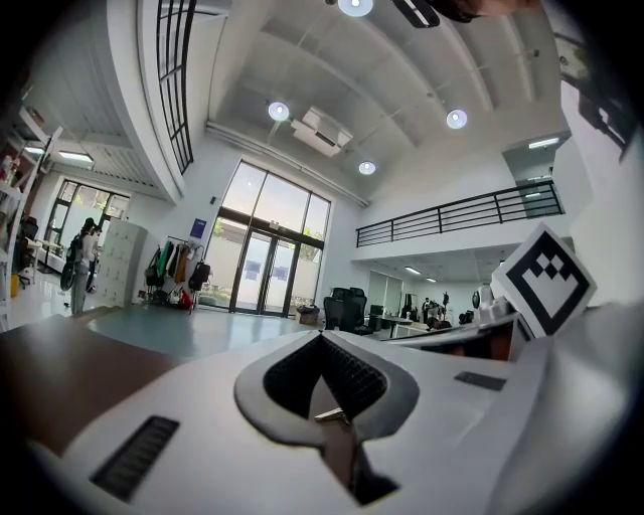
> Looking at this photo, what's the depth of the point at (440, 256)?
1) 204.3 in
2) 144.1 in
2) 144.1 in
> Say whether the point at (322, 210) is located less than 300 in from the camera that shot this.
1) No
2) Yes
2) Yes
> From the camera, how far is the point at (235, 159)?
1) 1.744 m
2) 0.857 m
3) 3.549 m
3) 3.549 m
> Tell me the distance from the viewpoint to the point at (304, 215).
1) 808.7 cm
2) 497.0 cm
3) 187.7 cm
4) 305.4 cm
2) 497.0 cm
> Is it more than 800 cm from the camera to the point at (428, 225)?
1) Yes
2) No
2) No
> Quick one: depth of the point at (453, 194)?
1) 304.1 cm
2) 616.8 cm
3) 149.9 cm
1) 304.1 cm
